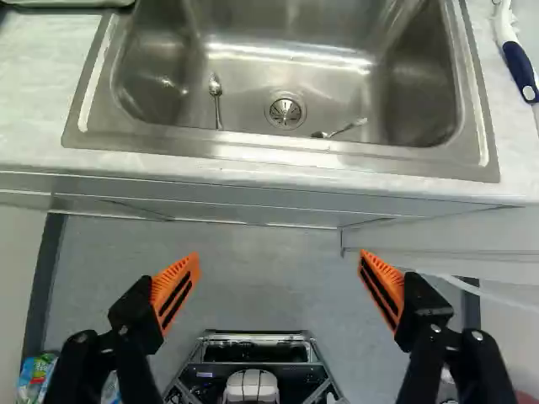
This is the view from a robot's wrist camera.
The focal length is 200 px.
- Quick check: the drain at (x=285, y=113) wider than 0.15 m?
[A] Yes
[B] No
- B
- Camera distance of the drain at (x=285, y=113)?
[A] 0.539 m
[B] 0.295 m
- A
